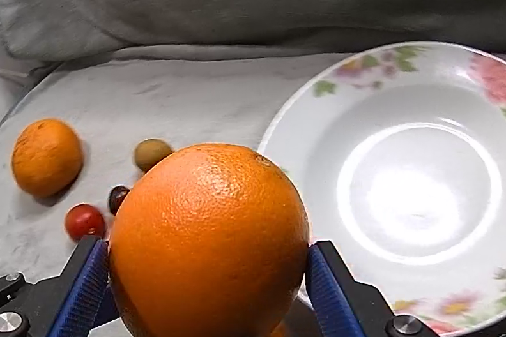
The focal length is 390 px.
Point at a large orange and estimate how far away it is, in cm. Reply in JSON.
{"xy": [209, 233], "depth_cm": 9.9}
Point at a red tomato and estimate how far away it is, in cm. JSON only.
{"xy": [85, 219], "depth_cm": 27.4}
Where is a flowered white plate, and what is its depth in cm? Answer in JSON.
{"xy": [432, 161], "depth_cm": 19.7}
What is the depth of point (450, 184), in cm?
18.4
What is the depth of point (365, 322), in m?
0.076
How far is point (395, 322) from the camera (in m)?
0.074
